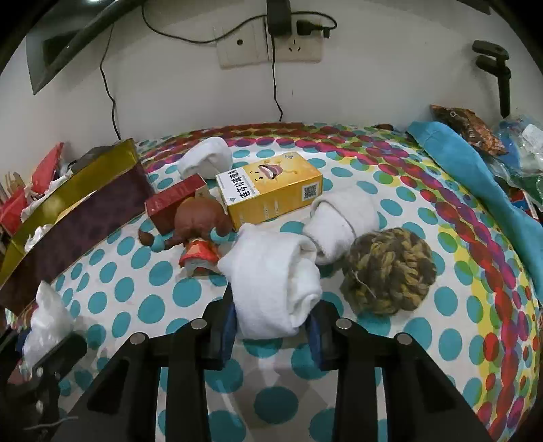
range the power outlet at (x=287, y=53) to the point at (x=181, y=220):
30.7cm
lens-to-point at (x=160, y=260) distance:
16.5cm
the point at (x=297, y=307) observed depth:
8.8cm
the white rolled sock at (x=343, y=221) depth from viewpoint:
13.4cm
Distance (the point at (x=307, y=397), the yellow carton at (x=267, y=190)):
14.8cm
